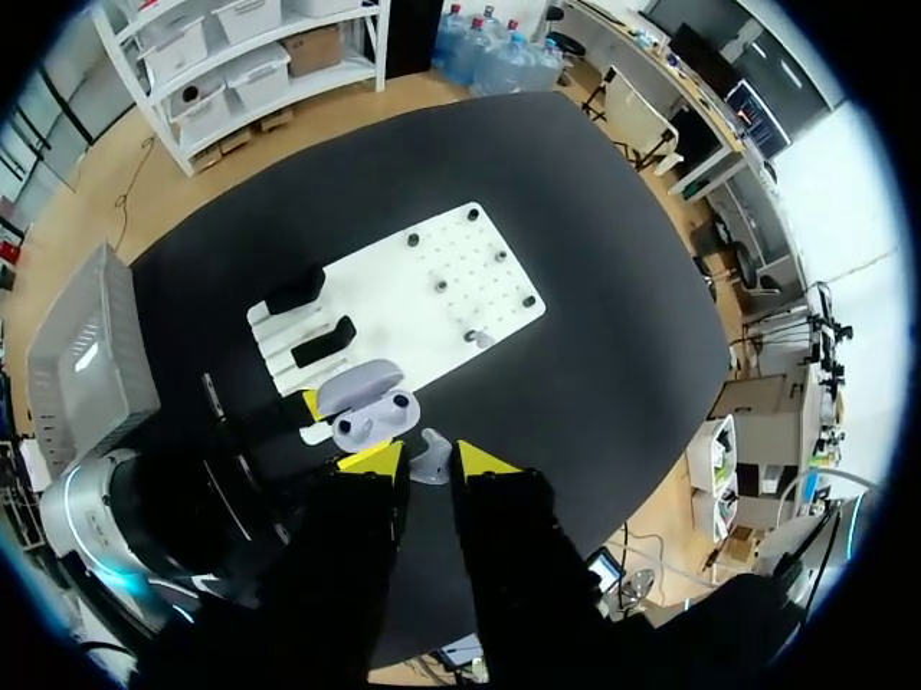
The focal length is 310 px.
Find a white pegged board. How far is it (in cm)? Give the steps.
Position in the image: (433, 295)
Opposite edges: (357, 250), (431, 382)
Size in pixels = sqrt((431 - 357)^2 + (382 - 250)^2) = 151 px
True size ≈ 15.9 cm
Depth = focal length * true size / size in pixels = 310 * 15.9 / 151 = 32.6 cm
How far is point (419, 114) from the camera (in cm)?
36.7
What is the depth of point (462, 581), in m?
0.267
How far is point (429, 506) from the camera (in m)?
0.280
